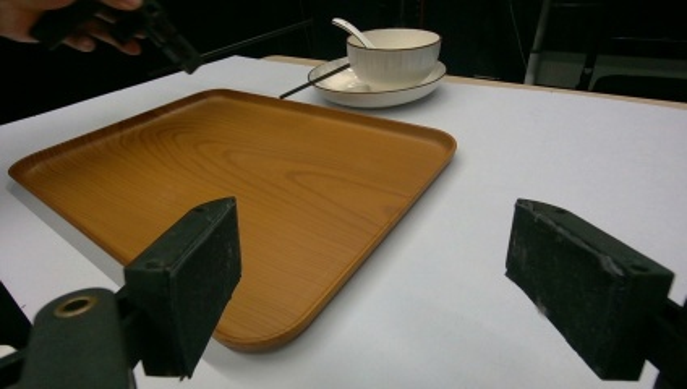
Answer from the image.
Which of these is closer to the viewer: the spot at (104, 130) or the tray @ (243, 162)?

tray @ (243, 162)

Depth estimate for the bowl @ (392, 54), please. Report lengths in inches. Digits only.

16.3

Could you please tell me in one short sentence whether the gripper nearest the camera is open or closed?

The gripper is open.

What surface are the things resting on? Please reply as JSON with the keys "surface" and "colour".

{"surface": "table", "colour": "white"}

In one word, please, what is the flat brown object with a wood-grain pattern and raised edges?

Tray

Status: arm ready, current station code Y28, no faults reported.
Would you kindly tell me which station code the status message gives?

Station code Y28

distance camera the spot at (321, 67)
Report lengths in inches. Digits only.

19.9

